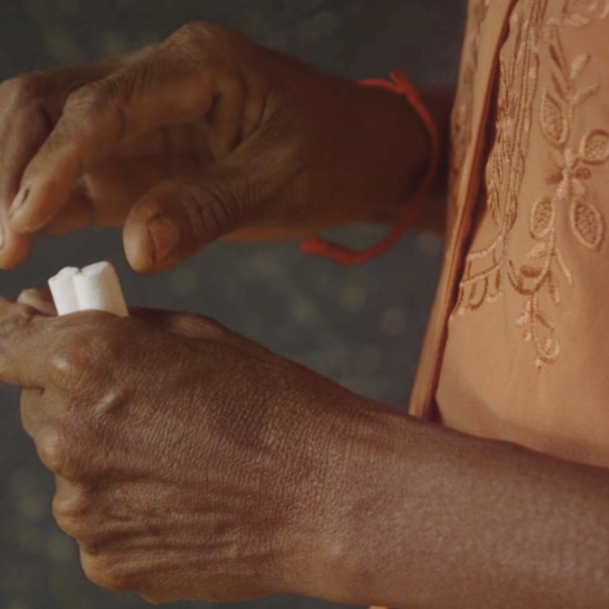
depth reading for the red string bracelet seen at <415, 197> = 39 centimetres.
the red string bracelet seen at <415, 197> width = 6 centimetres.
